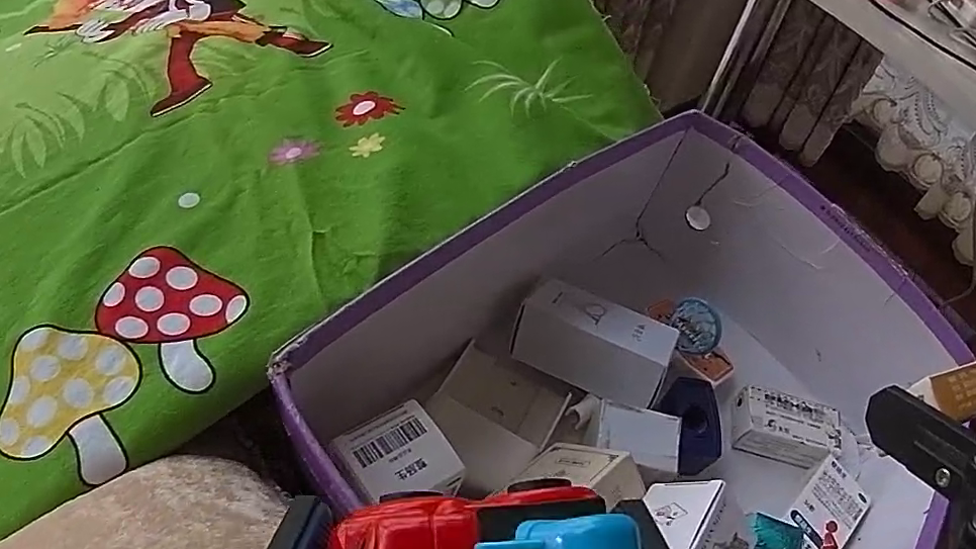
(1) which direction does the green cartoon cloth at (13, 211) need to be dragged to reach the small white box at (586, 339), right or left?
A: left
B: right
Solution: B
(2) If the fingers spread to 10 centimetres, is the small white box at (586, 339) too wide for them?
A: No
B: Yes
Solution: A
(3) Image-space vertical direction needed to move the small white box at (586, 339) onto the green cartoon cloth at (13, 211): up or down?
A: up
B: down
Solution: A
